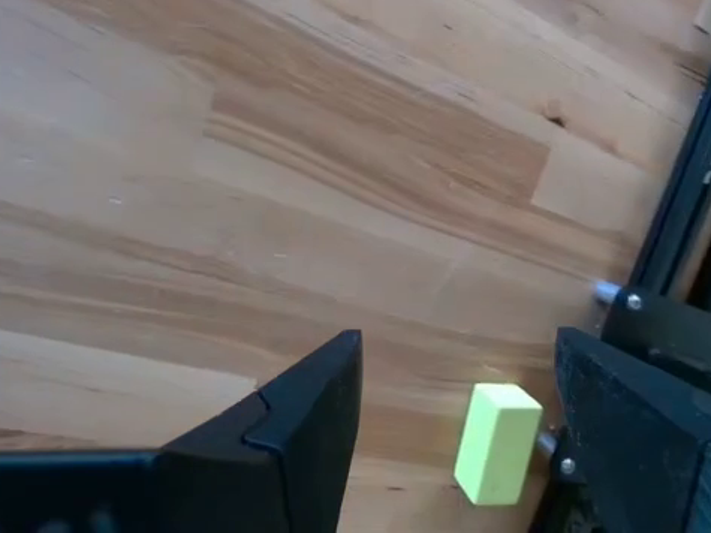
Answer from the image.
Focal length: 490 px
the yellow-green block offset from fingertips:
Right: 3.7 cm, down: 11.7 cm, forward: 12.4 cm.
